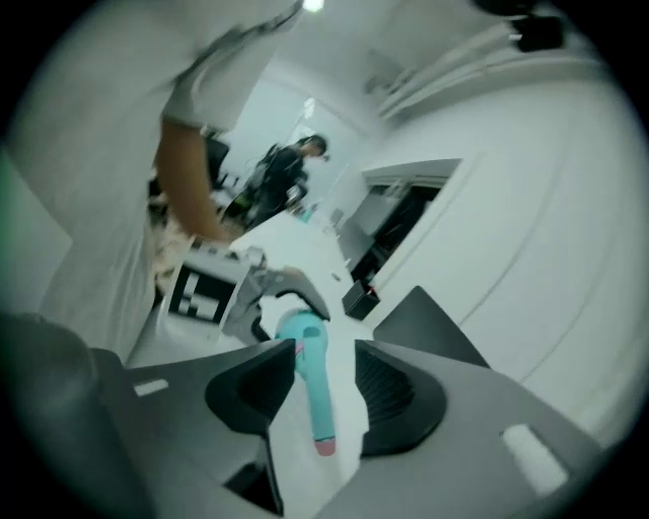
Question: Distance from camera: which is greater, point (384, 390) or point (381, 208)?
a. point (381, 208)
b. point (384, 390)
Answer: a

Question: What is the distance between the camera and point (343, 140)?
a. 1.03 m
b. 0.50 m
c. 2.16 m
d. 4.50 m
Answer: c

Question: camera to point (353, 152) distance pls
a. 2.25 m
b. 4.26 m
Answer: a

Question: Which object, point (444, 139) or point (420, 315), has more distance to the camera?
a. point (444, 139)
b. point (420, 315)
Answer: a

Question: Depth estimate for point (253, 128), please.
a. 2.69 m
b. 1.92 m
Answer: b

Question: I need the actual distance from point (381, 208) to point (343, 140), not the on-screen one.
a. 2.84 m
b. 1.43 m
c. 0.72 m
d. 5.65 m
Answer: b

